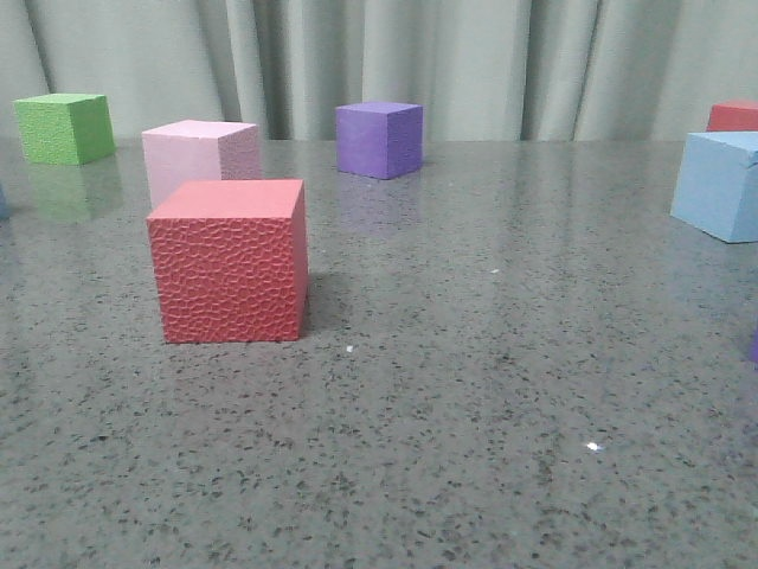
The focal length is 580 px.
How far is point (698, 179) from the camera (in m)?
0.399
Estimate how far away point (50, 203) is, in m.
0.589
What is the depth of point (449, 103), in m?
0.711
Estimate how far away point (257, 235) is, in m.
0.247
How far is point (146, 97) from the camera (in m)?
0.683
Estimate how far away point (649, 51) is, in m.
0.693
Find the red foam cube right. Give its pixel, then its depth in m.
(721, 117), 0.545 m
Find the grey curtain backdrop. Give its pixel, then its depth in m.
(476, 70), 0.676 m
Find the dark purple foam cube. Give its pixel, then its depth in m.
(383, 141), 0.518 m
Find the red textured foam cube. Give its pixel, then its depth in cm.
(231, 256), 25.0 cm
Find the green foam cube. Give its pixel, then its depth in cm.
(55, 129), 56.1 cm
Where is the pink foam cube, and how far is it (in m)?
(192, 151), 0.410 m
